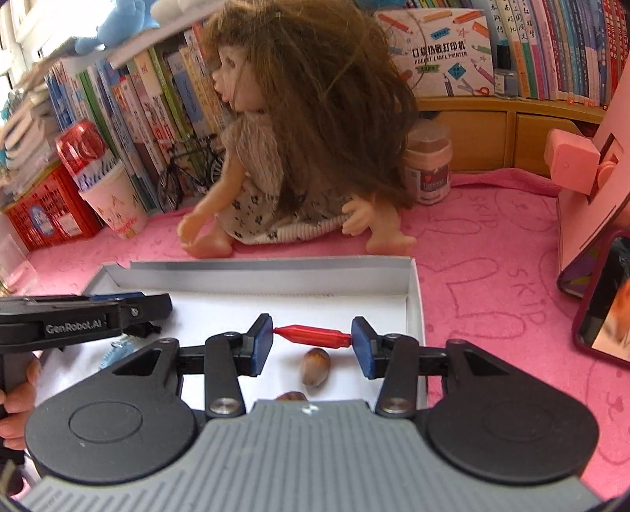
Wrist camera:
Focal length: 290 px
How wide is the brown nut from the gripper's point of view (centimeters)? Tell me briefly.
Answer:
It measures about 1.7 centimeters.
